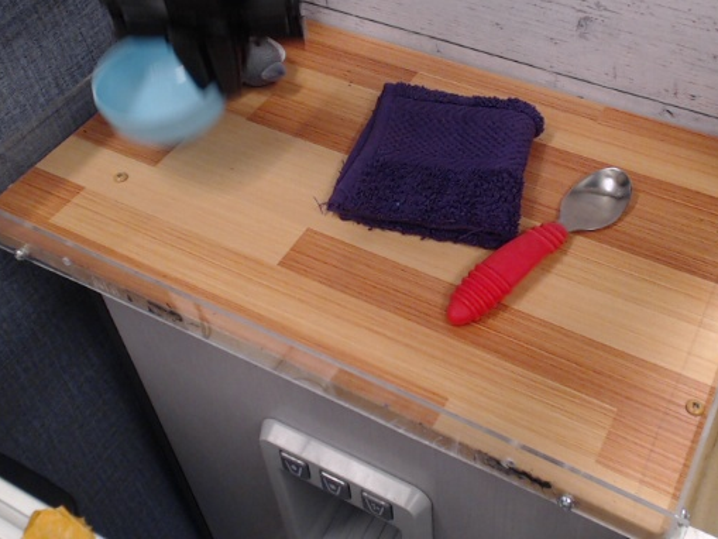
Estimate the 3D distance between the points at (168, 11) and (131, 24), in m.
0.030
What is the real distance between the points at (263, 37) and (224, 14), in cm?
2.7
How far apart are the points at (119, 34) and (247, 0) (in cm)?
7.7
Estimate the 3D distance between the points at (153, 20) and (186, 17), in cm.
3.0
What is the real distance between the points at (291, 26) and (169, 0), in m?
0.061
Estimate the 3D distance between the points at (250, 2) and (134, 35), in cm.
7.1
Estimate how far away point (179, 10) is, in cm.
42.8
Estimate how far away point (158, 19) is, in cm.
44.9
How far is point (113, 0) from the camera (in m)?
0.432
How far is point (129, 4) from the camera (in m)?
0.431
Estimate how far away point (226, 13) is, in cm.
42.9
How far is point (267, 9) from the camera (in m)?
0.430
